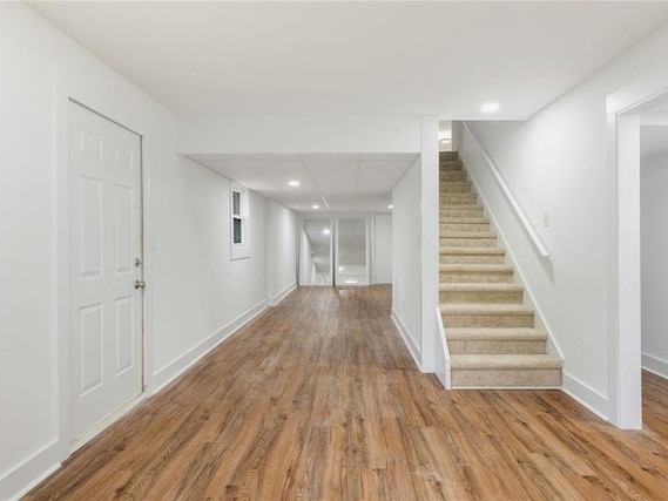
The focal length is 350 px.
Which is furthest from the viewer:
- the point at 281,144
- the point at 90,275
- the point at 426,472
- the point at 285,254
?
the point at 285,254

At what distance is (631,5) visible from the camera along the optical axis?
170cm

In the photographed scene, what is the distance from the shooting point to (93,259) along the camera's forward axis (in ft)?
7.57

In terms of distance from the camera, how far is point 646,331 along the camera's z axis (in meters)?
3.32

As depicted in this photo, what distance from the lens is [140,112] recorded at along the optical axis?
109 inches

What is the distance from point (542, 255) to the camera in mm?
3029

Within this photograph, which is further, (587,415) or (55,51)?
(587,415)

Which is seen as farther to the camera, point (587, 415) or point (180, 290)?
point (180, 290)

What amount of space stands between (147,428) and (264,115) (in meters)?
2.67

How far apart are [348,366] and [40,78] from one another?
3.10 metres

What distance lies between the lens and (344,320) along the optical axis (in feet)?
18.3

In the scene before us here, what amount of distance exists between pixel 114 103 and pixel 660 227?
4716mm

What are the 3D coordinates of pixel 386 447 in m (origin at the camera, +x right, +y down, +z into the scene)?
(0.32, 1.18, 2.08)

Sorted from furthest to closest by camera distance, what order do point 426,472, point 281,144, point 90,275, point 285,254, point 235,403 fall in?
point 285,254
point 281,144
point 235,403
point 90,275
point 426,472

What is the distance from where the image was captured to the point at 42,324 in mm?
1915

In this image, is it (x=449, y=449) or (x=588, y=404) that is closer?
(x=449, y=449)

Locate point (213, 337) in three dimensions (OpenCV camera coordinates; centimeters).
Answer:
(-141, 102, 416)

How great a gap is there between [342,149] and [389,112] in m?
0.54

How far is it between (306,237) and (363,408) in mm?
8192

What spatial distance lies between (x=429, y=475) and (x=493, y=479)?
1.09 ft

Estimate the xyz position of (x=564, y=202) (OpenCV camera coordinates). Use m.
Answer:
(1.90, -0.40, 2.80)

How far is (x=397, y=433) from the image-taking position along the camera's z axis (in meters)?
2.24

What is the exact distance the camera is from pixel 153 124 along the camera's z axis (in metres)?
2.96
